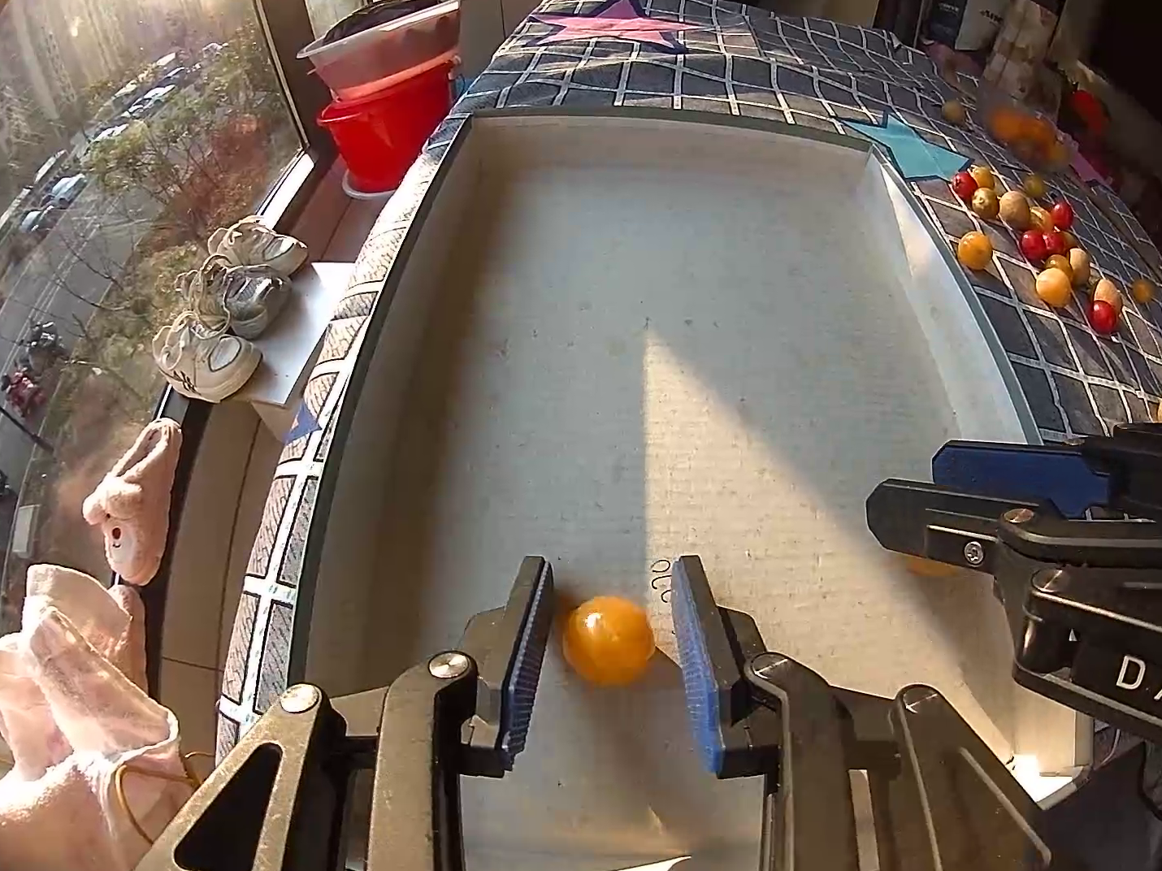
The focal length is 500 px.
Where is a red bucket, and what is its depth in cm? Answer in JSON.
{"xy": [383, 123], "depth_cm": 84.4}
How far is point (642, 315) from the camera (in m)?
0.177
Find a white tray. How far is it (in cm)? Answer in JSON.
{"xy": [916, 229], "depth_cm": 18.1}
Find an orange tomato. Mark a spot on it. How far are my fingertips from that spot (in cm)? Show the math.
Where the fingertips would meet: at (610, 572), depth ≈ 13.1 cm
Orange tomato: at (609, 639), depth ≈ 10.8 cm
Ahead = object depth - fingertip depth = 10.8 - 13.1 = -2.3 cm
Right of the fingertips ≈ 0.0 cm
Down from the fingertips ≈ 1.0 cm
Straight-line distance = sqrt(ahead^2 + right^2 + down^2) = sqrt((-2.3)^2 + 0.0^2 + 1.0^2) = 2.5 cm
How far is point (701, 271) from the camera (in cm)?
19.1
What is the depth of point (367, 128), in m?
0.842
